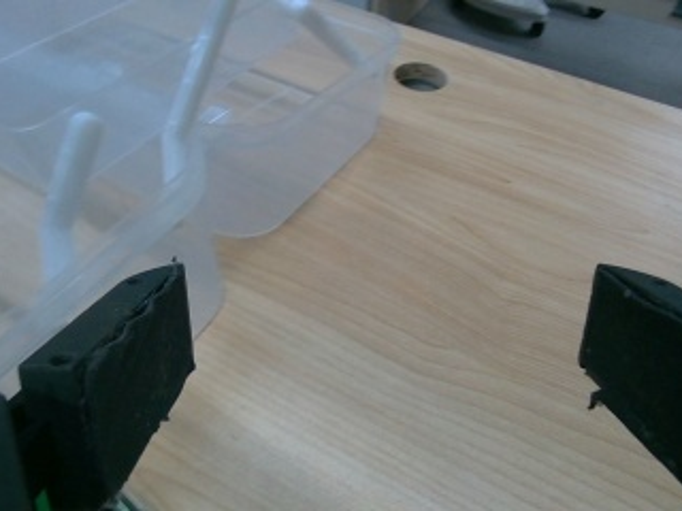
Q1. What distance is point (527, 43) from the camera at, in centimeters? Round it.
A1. Roughly 166 centimeters.

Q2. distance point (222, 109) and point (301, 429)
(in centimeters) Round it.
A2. Roughly 27 centimeters.

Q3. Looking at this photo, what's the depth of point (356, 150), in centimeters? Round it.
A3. Roughly 35 centimeters.

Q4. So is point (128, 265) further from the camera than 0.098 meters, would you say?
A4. Yep.

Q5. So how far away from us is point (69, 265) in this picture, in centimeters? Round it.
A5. Roughly 16 centimeters.

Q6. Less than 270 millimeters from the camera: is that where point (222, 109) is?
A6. Nope.

